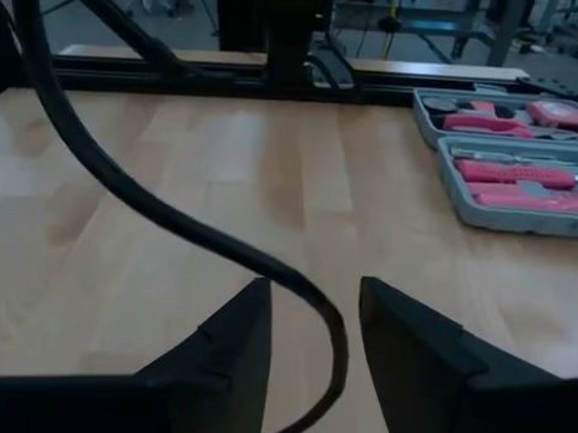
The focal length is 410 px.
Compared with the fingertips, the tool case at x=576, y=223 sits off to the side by 224 millimetres to the right.
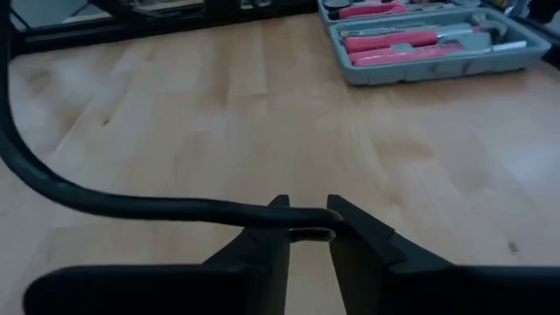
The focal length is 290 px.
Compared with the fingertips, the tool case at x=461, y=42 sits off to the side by 186 millimetres to the right.
